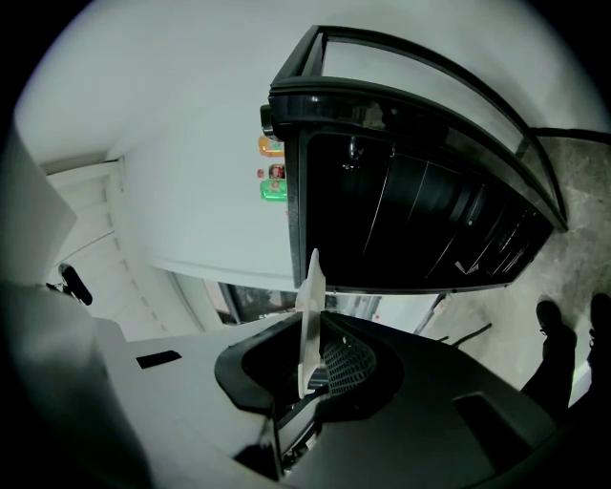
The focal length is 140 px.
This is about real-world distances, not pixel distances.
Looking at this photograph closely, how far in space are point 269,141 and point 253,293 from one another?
1.380 metres

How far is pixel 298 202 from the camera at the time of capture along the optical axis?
22.4 cm

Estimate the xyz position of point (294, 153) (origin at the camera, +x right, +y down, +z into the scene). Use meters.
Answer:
(-0.025, -0.126, 0.175)

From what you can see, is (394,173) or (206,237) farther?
(206,237)

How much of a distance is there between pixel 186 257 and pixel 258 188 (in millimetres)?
770

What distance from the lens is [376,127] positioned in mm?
125

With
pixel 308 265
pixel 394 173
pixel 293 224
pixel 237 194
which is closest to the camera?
pixel 293 224

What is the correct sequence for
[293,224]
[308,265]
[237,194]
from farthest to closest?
[237,194] > [308,265] > [293,224]

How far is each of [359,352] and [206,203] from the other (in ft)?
2.916

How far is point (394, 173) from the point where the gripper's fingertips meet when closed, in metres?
0.531

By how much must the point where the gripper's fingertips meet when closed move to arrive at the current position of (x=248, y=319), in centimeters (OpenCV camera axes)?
(-75.4, 82.7, 141.1)

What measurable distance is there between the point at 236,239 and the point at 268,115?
73.2cm

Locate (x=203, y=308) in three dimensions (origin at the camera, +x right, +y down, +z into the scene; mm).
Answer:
(-1330, 776, 1426)

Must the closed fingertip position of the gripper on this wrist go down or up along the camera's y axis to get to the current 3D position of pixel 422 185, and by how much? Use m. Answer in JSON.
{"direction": "up", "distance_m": 0.275}

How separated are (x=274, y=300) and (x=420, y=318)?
4.182ft

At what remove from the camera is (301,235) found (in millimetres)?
264

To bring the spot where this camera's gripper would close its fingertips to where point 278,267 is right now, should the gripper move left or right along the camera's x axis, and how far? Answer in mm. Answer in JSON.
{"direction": "left", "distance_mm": 187}

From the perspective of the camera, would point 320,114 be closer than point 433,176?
Yes

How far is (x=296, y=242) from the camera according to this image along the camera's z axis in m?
0.276

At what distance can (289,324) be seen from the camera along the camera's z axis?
8.8 cm

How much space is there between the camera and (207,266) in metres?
0.842

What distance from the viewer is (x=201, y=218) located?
0.697 meters

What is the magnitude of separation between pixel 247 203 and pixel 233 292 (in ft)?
3.703

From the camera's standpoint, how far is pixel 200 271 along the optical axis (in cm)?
85.4

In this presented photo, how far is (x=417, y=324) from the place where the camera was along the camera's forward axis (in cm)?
83.3

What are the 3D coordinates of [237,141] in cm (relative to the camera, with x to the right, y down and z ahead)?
(-33.4, -46.0, 51.2)

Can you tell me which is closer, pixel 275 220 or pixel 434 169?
pixel 434 169
